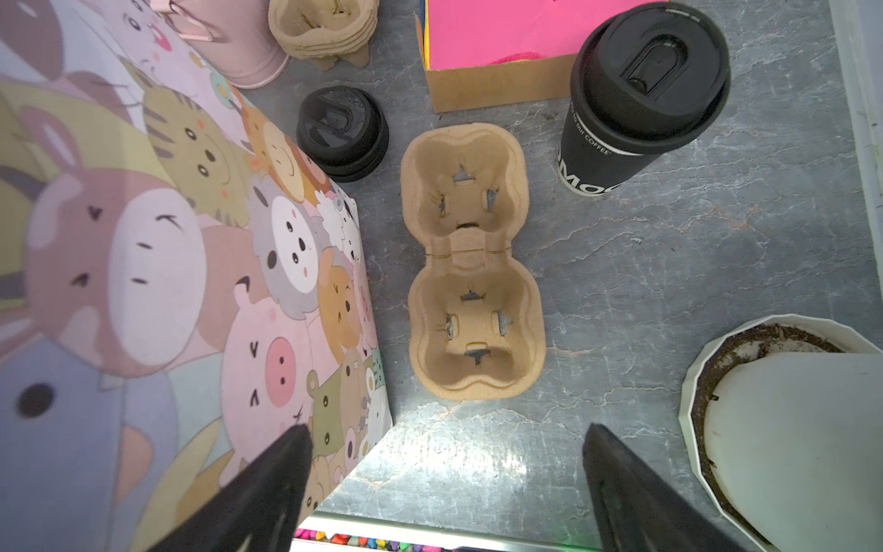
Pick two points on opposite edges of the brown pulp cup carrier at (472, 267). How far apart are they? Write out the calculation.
Real size ≈ 21.1 cm
Opposite edges: (465, 125), (480, 399)
Size in pixels = √((480 − 465)² + (399 − 125)²) = 274 px
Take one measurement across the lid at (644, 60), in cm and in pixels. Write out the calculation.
Real size ≈ 7.2 cm
Opposite edges: (604, 30), (708, 109)
Size in pixels = √((708 − 604)² + (109 − 30)²) = 131 px
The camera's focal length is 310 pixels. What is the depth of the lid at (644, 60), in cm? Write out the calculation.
Distance from the camera = focal length × real size ÷ size in pixels = 310 × 7.2 ÷ 131 = 17.0 cm
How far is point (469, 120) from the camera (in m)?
0.319
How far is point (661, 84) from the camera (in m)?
0.176
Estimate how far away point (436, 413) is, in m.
0.276
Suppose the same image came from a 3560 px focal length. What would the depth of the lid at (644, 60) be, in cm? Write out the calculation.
Distance from the camera = focal length × real size ÷ size in pixels = 3560 × 7.2 ÷ 131 = 195.7 cm
